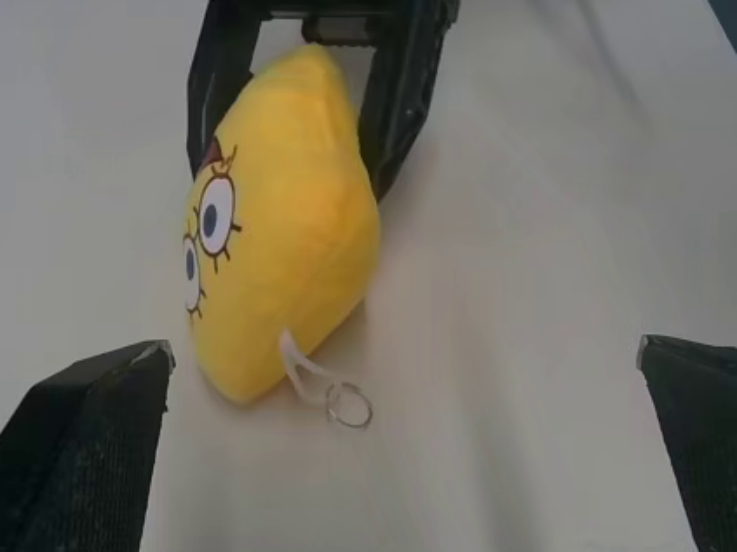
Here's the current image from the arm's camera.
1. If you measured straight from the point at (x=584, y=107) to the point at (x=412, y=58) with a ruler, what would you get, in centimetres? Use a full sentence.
The direct distance between the point at (x=584, y=107) and the point at (x=412, y=58) works out to 11.6 centimetres.
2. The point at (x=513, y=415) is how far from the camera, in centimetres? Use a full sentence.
Relative to the camera, the point at (x=513, y=415) sits at a depth of 22.3 centimetres.
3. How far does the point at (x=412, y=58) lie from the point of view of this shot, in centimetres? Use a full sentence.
The point at (x=412, y=58) is at a depth of 21.0 centimetres.
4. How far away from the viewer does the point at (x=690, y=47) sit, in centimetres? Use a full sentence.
The point at (x=690, y=47) sits 30.8 centimetres from the camera.
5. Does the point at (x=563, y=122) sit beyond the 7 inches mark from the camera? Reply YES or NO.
YES
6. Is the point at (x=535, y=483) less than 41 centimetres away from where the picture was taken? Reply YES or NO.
YES
